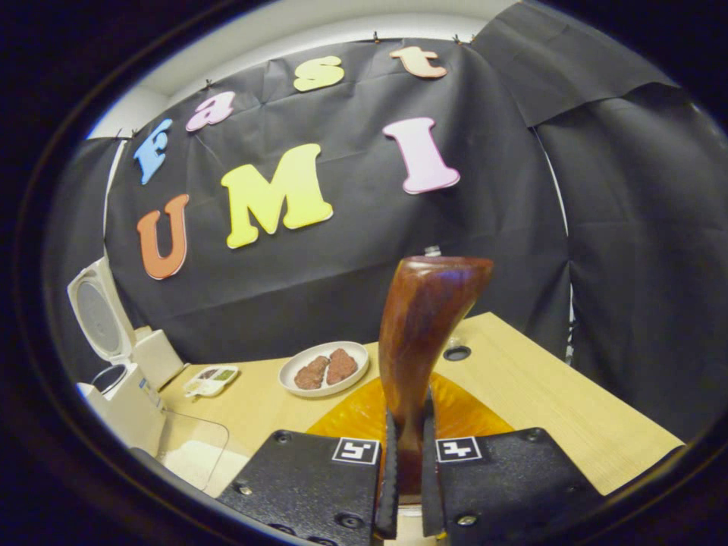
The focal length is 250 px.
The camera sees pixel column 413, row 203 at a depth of 25 in.
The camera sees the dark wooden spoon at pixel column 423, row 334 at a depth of 3 in.
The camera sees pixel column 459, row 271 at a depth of 3 in.
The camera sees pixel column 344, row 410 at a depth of 4 in.
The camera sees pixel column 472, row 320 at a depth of 23 in.
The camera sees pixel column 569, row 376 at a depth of 9 in.
